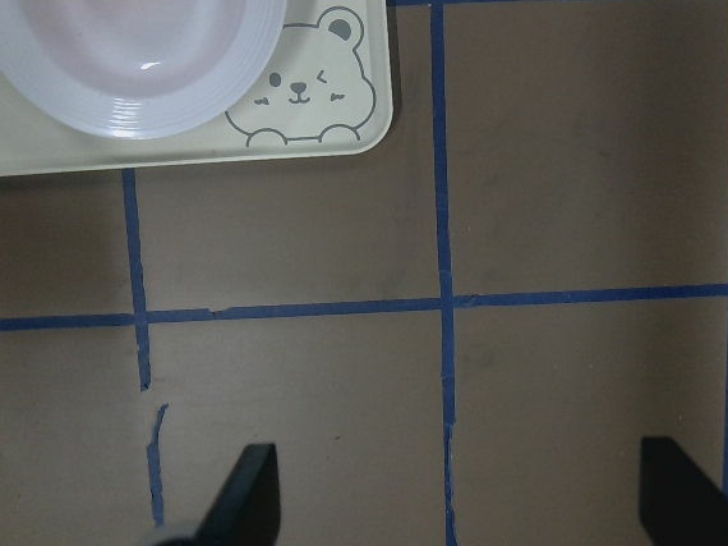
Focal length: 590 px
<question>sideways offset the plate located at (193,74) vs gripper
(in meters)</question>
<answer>Left: 0.177 m.</answer>
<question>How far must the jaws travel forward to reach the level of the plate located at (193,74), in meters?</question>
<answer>About 0.301 m.</answer>
